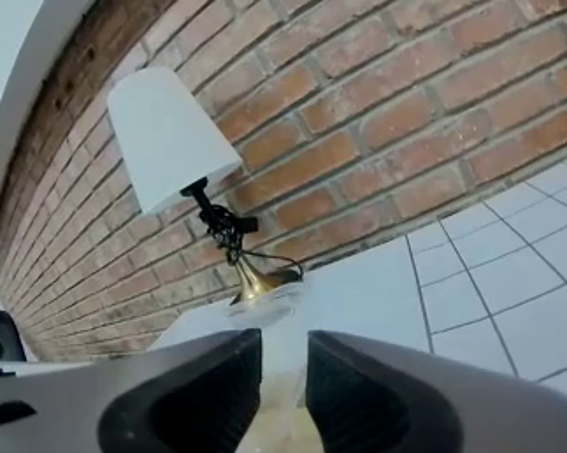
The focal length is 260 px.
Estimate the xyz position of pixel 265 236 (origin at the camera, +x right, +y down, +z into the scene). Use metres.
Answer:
(-0.032, 0.018, 0.484)

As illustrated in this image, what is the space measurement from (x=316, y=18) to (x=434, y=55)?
17.7 cm

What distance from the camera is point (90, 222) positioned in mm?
651

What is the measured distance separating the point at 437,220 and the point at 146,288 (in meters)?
0.692

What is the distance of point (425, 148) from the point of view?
1.140 feet

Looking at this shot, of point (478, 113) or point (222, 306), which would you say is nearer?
point (478, 113)

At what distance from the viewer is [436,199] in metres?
0.369

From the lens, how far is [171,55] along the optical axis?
1.338ft

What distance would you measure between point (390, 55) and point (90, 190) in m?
0.737

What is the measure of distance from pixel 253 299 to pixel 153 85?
1.079 ft

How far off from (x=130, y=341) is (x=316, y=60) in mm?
986

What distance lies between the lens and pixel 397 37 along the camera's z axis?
30.1 centimetres

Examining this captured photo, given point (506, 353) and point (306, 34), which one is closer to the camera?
point (506, 353)

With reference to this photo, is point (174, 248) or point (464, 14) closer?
point (464, 14)

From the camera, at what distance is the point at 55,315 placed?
1.041 m

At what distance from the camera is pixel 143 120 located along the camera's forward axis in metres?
0.297

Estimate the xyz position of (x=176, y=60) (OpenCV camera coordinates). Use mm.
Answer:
(-195, -298, 409)

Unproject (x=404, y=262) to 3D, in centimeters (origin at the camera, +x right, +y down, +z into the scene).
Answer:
(15.3, 4.7, 32.0)

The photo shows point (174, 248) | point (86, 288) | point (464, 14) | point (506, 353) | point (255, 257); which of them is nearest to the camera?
point (506, 353)

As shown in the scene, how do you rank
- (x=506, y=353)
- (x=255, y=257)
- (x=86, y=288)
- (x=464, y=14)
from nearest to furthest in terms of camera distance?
(x=506, y=353), (x=464, y=14), (x=255, y=257), (x=86, y=288)

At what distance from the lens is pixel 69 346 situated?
1137 mm

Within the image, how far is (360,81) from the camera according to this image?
34.0 cm

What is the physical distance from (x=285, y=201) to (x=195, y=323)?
1.010 feet
